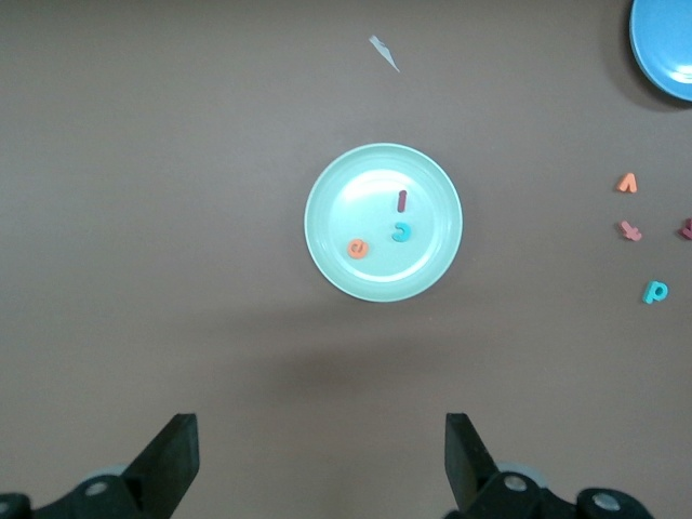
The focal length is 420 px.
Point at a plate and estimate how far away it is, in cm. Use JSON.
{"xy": [383, 210], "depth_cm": 54.0}
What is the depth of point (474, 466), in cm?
11.5
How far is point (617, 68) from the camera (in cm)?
53.4
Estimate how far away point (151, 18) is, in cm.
51.2
